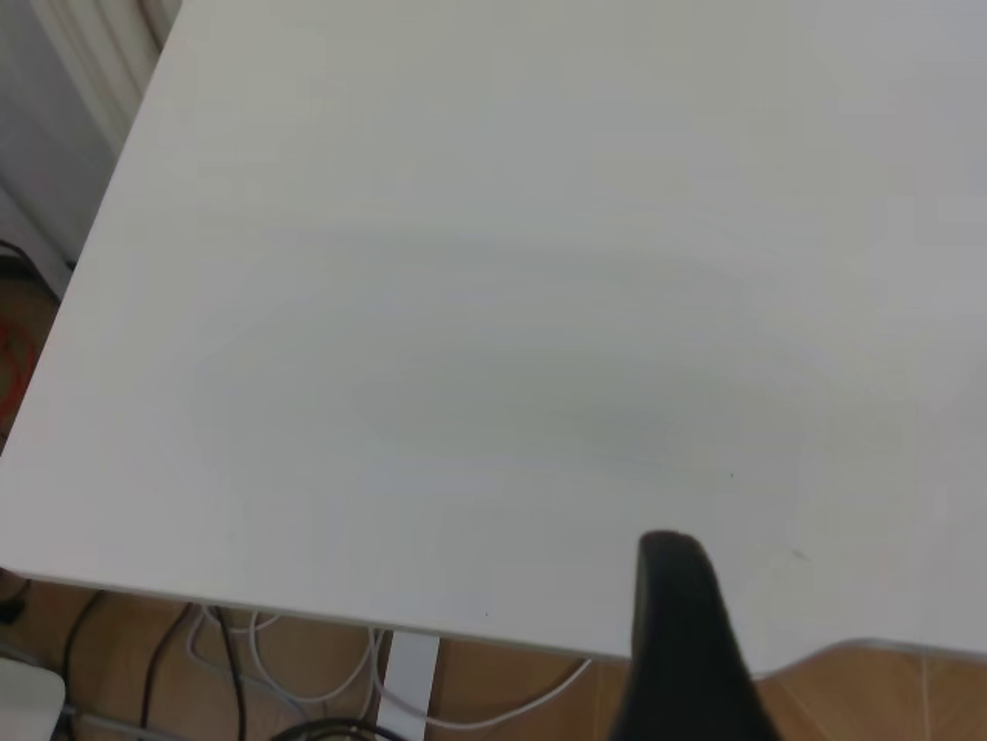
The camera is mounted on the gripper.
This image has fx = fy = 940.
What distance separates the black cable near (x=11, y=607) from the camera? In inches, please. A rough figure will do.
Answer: 63 inches
